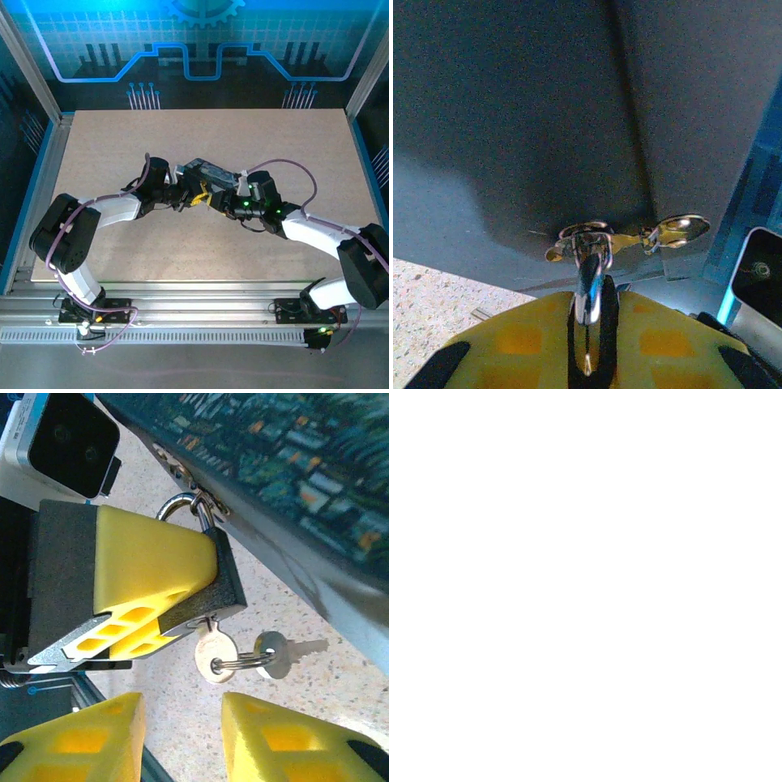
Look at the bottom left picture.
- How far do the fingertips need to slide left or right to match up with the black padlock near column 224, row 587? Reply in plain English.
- My estimate is 13 mm to the right.
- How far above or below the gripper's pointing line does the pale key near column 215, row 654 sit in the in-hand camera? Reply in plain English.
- Moving 10 mm up aligns it.
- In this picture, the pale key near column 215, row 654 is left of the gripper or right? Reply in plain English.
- The pale key near column 215, row 654? right.
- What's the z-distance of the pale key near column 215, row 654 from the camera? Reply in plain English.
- 100 mm, roughly.
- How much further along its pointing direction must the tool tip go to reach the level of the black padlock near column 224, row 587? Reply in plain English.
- The black padlock near column 224, row 587 is 20 mm ahead.
